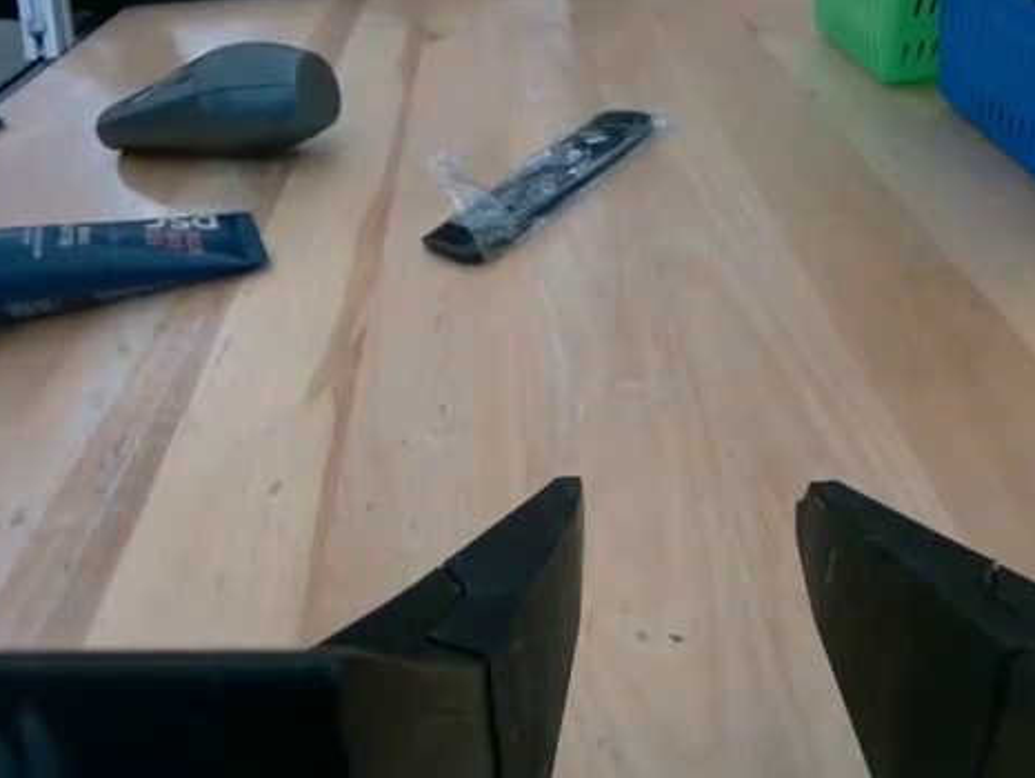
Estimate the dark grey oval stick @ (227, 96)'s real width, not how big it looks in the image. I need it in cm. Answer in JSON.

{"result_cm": 4.1}

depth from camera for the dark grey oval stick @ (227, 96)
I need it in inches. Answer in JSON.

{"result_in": 11.4}

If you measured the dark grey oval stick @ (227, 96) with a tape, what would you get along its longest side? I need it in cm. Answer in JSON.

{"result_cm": 9.4}

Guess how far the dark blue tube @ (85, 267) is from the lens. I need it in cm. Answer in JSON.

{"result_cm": 22.8}

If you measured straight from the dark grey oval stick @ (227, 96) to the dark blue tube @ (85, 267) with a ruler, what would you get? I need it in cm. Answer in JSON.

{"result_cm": 10.0}

